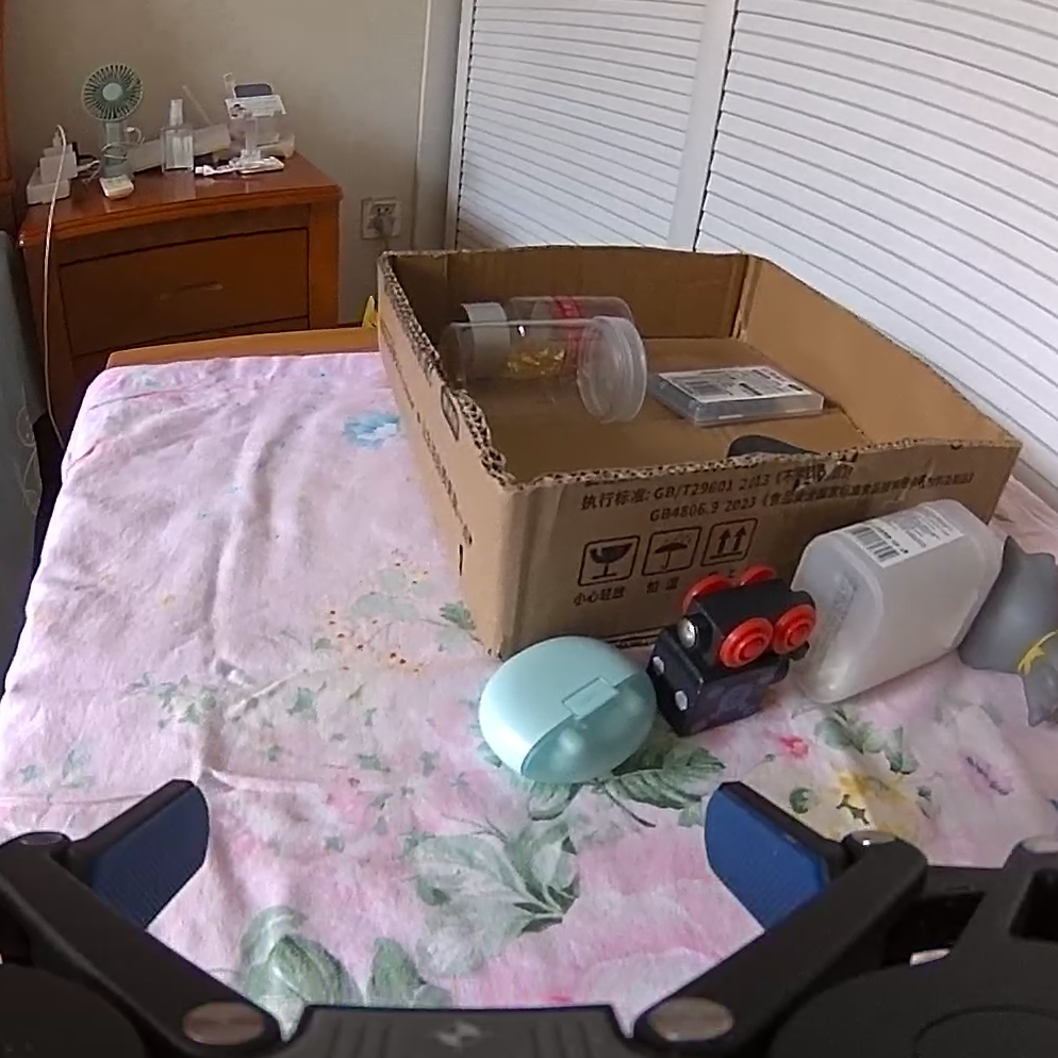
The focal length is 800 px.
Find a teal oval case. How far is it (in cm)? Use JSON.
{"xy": [569, 706], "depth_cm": 24.0}
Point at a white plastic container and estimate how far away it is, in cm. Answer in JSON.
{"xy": [901, 585], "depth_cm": 24.0}
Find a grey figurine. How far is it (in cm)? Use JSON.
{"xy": [1019, 633], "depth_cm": 26.6}
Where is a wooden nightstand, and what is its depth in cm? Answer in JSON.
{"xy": [185, 259], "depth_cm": 100.6}
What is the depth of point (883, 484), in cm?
27.1
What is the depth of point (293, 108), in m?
1.25
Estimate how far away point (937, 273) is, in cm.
54.7
